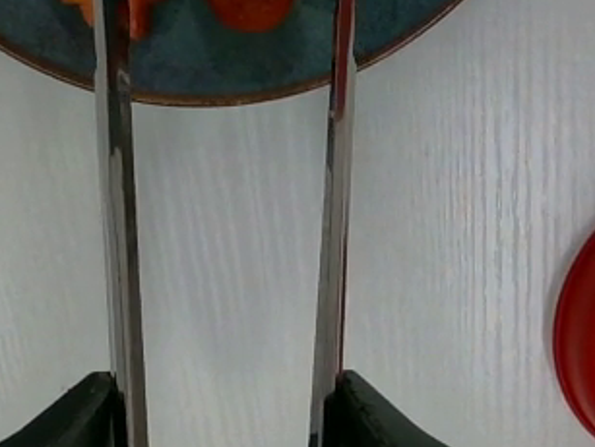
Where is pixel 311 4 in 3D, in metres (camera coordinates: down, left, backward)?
(-0.062, -0.003, -0.222)

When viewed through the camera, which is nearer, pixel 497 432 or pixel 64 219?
pixel 64 219

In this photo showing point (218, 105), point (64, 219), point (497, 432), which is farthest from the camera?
point (497, 432)

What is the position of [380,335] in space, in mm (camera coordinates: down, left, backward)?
(39, -28, -260)

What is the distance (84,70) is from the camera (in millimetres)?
214

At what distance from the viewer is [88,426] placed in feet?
0.36

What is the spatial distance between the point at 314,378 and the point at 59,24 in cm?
14.0

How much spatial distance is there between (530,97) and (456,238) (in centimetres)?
5.0

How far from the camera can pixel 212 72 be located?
22.0 centimetres

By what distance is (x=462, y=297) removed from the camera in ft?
0.85

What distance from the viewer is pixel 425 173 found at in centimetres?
25.3

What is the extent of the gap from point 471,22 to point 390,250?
0.246ft

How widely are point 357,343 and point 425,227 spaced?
45 millimetres

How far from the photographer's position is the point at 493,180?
25.5 cm

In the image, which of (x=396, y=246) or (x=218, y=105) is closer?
(x=218, y=105)

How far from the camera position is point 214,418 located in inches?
10.24

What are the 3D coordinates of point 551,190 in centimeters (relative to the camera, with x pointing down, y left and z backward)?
(-1.0, -8.2, -25.7)

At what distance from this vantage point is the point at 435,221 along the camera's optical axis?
256 millimetres

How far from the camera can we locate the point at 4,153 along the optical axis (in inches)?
9.41

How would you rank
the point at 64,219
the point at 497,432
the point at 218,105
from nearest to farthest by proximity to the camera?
the point at 218,105 → the point at 64,219 → the point at 497,432

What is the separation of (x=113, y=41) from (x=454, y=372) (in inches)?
6.17

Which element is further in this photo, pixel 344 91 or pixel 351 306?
pixel 351 306

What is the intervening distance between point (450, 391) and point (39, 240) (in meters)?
0.15
